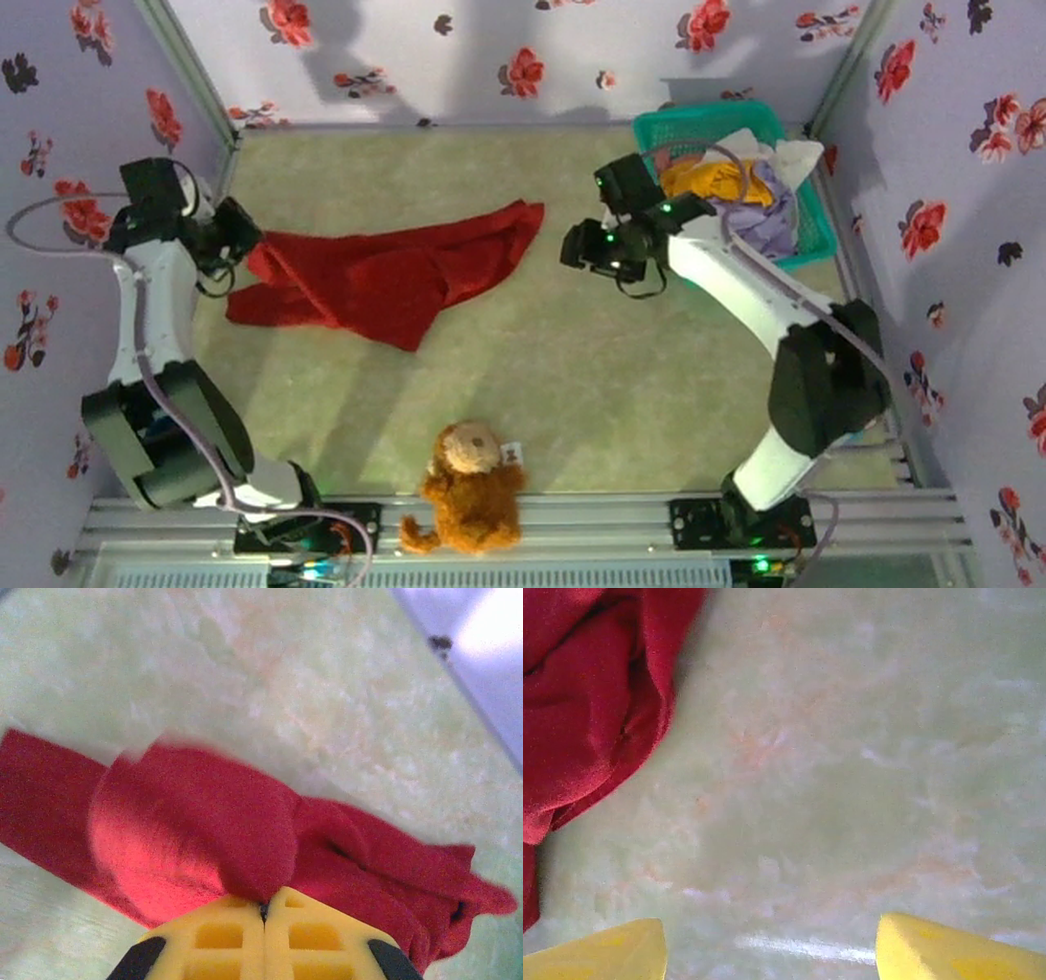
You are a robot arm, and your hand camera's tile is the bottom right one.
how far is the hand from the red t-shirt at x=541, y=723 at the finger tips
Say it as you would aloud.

twenty-two centimetres

